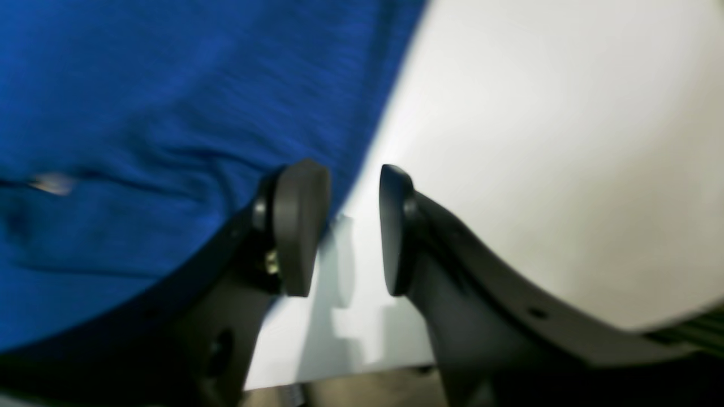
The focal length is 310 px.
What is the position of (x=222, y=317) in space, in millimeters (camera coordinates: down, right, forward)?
(25, -31, 68)

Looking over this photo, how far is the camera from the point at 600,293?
16.4cm

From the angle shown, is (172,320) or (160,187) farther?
(160,187)

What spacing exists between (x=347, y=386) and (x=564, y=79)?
206 mm

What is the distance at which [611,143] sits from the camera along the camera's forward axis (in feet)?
0.56

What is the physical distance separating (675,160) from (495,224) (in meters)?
0.11

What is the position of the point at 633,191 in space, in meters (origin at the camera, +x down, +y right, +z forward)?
(-0.007, 0.147, 0.167)

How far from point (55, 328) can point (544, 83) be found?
0.30 meters

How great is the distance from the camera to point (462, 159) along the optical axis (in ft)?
0.56

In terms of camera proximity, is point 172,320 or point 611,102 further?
point 611,102

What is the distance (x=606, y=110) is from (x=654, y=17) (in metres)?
0.06

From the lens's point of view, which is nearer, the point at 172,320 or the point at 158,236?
the point at 172,320

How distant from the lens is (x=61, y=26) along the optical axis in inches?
7.02

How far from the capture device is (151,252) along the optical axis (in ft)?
0.56

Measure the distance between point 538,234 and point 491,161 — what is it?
0.153 feet

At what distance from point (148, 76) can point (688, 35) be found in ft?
1.01

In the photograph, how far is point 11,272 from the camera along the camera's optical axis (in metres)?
0.17

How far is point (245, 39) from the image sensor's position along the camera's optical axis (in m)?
0.18

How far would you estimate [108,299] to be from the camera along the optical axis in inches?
6.69

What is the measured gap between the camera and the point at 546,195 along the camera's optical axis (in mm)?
168

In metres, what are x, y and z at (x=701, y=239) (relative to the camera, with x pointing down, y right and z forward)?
(0.019, 0.184, 0.165)
